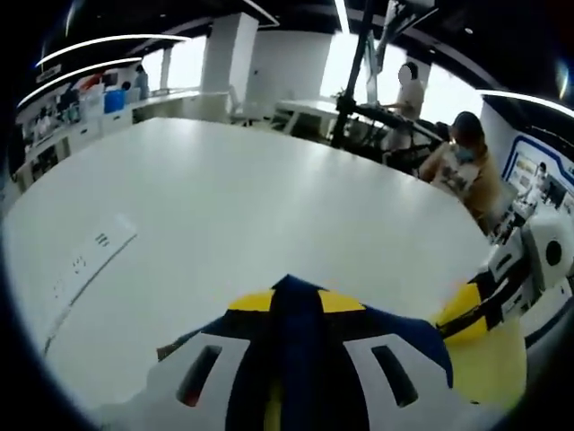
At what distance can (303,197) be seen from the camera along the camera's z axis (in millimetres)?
245

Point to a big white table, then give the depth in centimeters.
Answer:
(269,197), 23.1 centimeters

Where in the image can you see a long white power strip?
(84, 265)

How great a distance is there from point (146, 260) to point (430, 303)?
26.3 cm

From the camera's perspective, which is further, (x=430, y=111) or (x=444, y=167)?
(x=430, y=111)

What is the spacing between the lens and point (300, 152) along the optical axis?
389 millimetres

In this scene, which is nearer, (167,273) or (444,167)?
(167,273)

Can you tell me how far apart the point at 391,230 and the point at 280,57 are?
445.0 centimetres

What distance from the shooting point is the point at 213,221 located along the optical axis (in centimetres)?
18.0

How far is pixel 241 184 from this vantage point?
0.245 metres

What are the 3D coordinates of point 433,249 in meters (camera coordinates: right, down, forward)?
(0.189, 0.051, 0.206)

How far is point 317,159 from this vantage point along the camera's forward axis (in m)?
0.373

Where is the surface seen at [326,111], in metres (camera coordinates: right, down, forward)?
(0.291, -0.937, 1.600)

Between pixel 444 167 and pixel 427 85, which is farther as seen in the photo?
pixel 427 85

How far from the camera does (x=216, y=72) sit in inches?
107.48

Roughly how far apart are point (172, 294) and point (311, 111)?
186.4 centimetres

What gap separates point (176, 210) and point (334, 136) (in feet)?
1.994

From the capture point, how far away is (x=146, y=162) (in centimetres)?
25.5

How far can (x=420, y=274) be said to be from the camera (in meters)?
0.166
